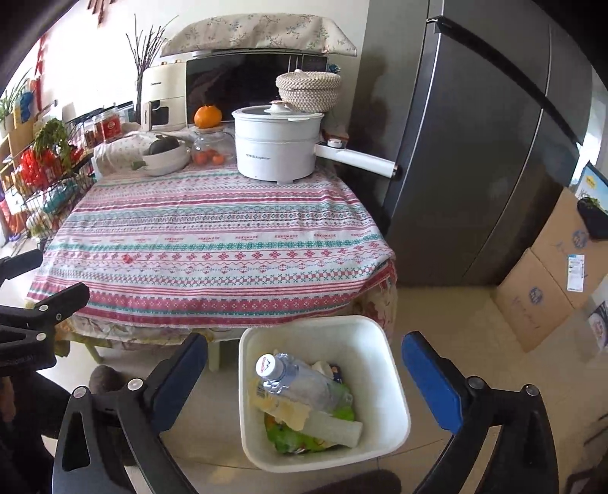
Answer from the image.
What's the distance to the green wrapper from the camera position?
13.4 in
So which is further, the surface at (402, 367) or the white bin?
the surface at (402, 367)
